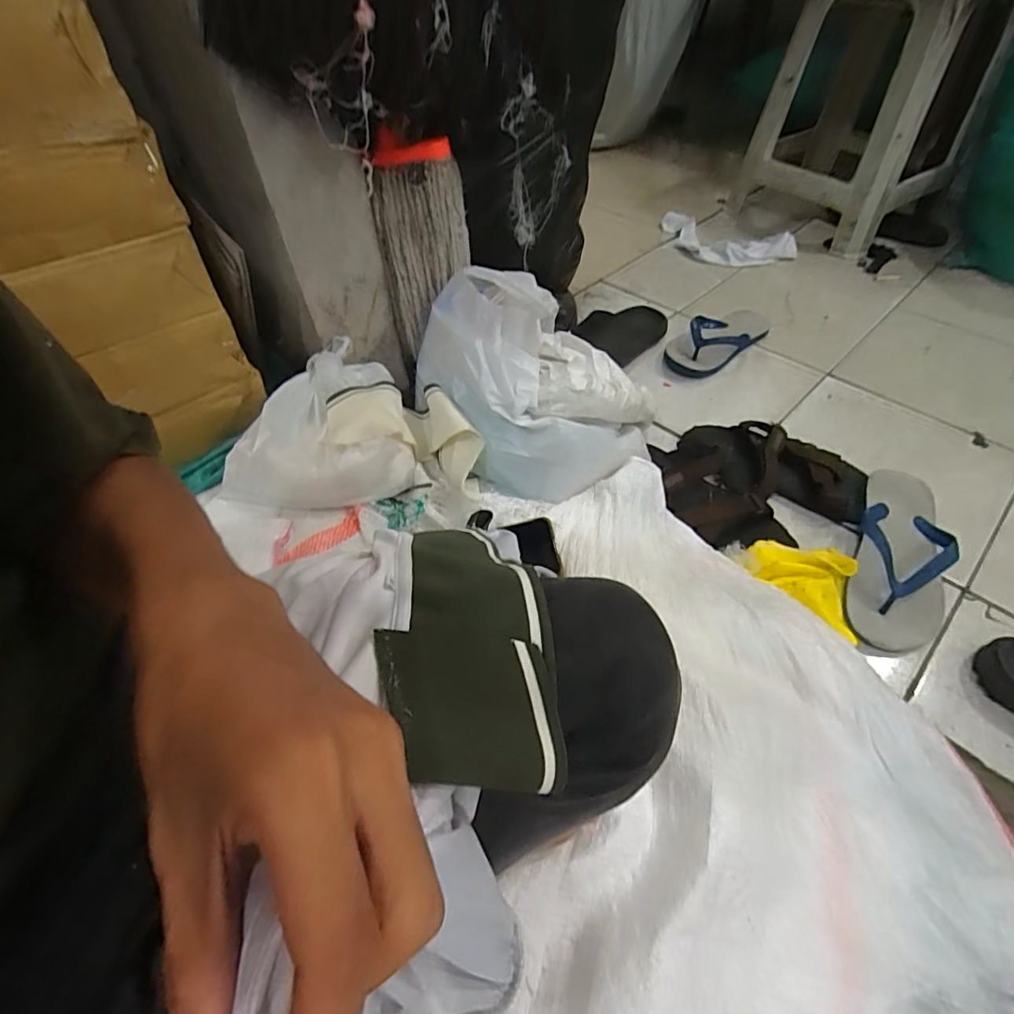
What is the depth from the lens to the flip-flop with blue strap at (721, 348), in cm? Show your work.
Edge pixels: (671, 372), (752, 312)
Actual size across the line of sight ≈ 17.9 cm
Size in pixels = sqrt((752 - 671)^2 + (372 - 312)^2) = 101 px
Focal length ≈ 520 px
Depth = focal length * actual size / size in pixels = 520 * 17.9 / 101 = 92.2 cm
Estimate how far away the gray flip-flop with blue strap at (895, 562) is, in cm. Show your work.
Edge pixels: (918, 478), (882, 656)
Actual size across the line of sight ≈ 21.7 cm
Size in pixels = sqrt((918 - 882)^2 + (656 - 478)^2) = 182 px
Depth = focal length * actual size / size in pixels = 520 * 21.7 / 182 = 62.0 cm
